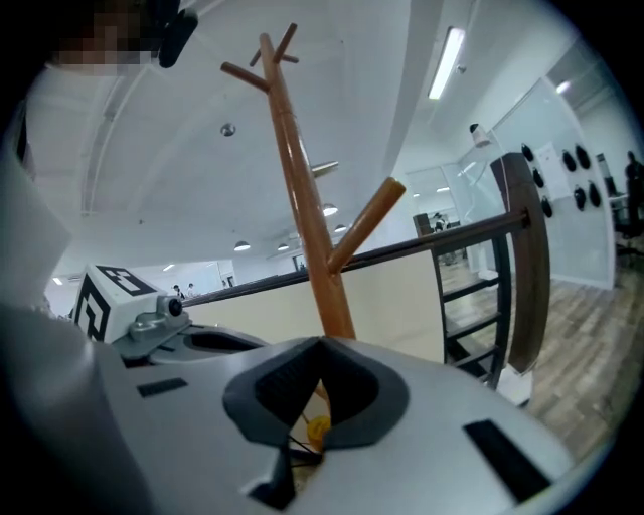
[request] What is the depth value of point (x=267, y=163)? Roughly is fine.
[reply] Approx. 117 inches.
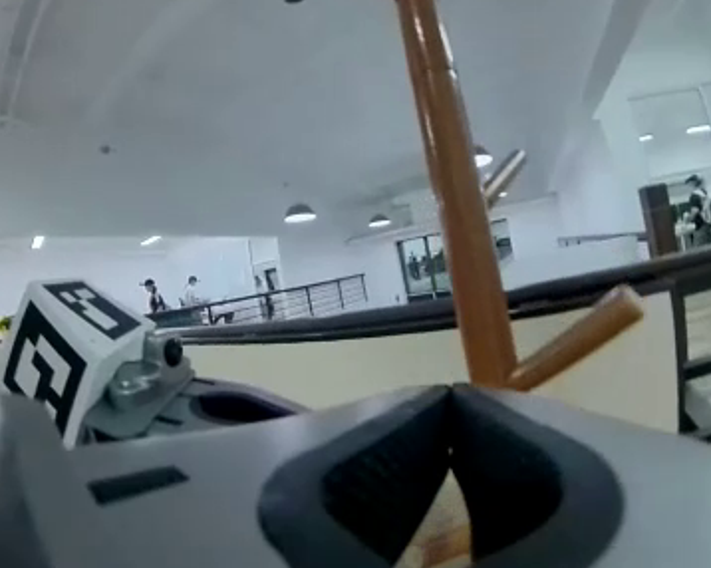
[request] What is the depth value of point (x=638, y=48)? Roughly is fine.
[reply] Approx. 58 inches.
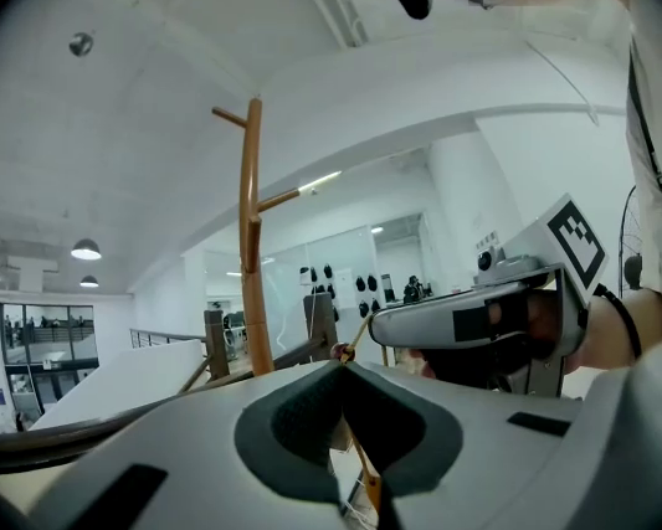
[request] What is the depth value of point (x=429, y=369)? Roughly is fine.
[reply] Approx. 5 inches.
